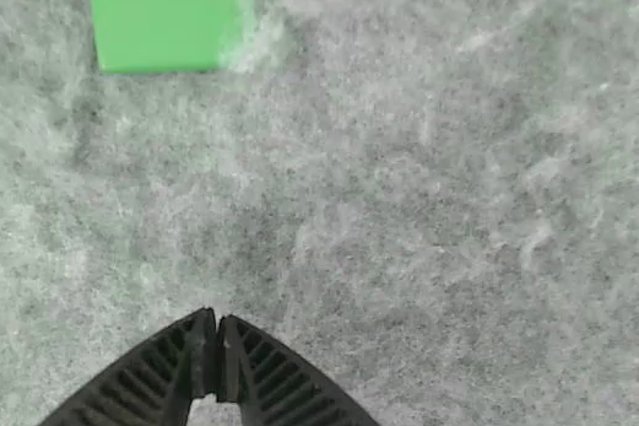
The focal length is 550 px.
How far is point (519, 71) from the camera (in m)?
0.139
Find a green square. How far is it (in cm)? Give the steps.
Position in the image: (172, 9)
Edges: (91, 9), (249, 9)
Apparent span = 249 - 91 = 158 px
Actual span ≈ 3.3 cm
Distance from the camera = focal length × actual span / apparent span = 550 × 3.3 / 158 = 11.5 cm
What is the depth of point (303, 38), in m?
0.132
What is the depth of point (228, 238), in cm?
13.9
